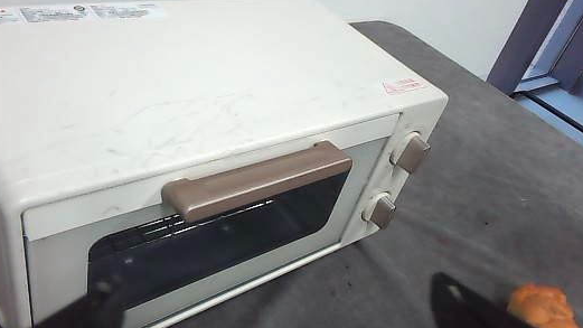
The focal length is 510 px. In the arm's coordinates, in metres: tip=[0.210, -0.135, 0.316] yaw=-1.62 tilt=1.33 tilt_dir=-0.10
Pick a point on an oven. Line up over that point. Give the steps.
Oven: at (171, 134)
Where the gripper would land: below the picture
Gap right in the picture ≈ -0.053 m
Gap up in the picture ≈ 0.179 m
Picture right, in the arm's axes = (cos(yaw), sin(yaw)) = (cos(-1.62), sin(-1.62)) = (-0.049, -0.999)
Picture up, in the arm's axes = (-sin(yaw), cos(yaw)) = (0.999, -0.049)
Move = gap right * picture right + gap up * picture up = -0.053 * (-0.049, -0.999) + 0.179 * (0.999, -0.049) = (0.181, 0.044) m
Goal = tip + move = (0.210, -0.135) + (0.181, 0.044) = (0.391, -0.091) m
Length of the move = sqrt(0.181^2 + 0.044^2) = 0.186 m
Lined up before the move (within 0.02 m)? 0.186 >= 0.02, so no
